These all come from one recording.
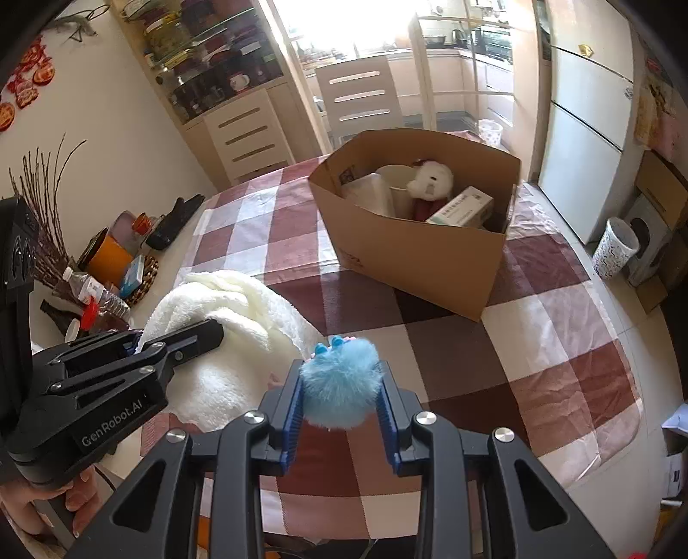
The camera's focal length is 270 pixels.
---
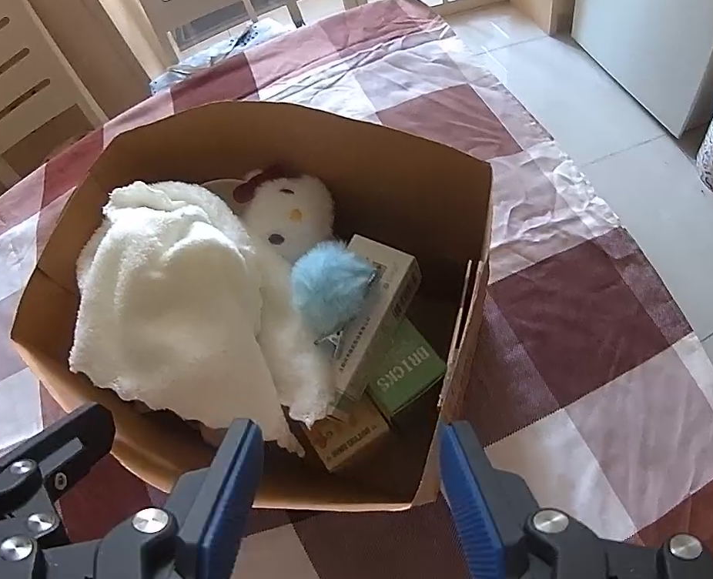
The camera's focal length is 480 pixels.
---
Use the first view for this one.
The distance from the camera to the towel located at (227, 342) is 15.5 centimeters.
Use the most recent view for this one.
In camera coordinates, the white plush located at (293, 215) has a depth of 25.5 centimeters.
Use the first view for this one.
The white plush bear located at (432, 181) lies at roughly 29.9 centimeters from the camera.
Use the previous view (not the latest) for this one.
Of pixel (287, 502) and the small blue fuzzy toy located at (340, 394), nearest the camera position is the small blue fuzzy toy located at (340, 394).
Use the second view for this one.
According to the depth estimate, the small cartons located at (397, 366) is 25.2 centimeters from the camera.
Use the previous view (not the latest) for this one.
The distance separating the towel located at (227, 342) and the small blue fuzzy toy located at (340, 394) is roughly 9.2 centimeters.
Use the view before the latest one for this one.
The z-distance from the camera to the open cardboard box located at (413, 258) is 28.0 centimeters.
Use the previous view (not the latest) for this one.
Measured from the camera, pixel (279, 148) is 111.5 centimeters away.
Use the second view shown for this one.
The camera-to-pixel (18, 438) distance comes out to 36.3 centimeters.
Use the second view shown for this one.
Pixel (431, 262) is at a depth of 29.0 centimeters.
